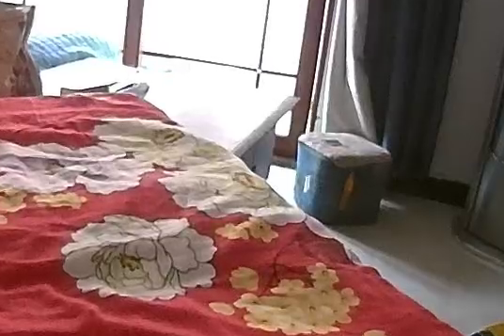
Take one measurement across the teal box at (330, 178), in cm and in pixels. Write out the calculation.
True size ~ 31.0 cm
Edge pixels: (296, 175), (387, 183)
Size in pixels = sqrt((387 - 296)**2 + (183 - 175)**2) = 91 px
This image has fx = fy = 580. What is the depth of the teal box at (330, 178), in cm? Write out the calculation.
Distance = focal length * true size / size in pixels = 580 * 31.0 / 91 = 197.6 cm
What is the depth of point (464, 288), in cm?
157.2
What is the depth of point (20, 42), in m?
1.054
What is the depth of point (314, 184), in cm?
189.0
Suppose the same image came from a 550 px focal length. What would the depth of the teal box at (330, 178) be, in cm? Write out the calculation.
Distance = focal length * true size / size in pixels = 550 * 31.0 / 91 = 187.4 cm
